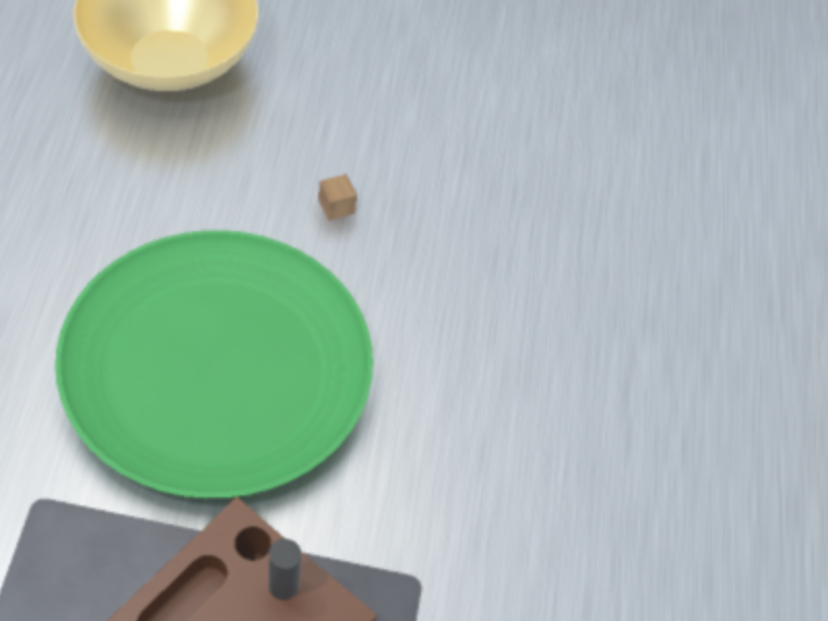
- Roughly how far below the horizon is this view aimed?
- 55°
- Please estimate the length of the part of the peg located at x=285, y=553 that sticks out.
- 2.2 inches
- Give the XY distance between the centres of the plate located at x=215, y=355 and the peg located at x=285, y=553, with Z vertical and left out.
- 8.4 inches
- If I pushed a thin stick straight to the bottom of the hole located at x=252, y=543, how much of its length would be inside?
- 1.8 inches
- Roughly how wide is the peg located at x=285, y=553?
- 0.8 inches
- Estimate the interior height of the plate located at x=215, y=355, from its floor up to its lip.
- 0.8 inches
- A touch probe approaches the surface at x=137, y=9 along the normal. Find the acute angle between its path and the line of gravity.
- 41°
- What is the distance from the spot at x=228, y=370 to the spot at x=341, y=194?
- 7.5 inches
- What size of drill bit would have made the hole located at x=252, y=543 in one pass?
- 1.0 inches
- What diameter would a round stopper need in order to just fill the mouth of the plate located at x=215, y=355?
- 9.5 inches
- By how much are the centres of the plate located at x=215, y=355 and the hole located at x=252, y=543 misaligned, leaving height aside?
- 7.0 inches
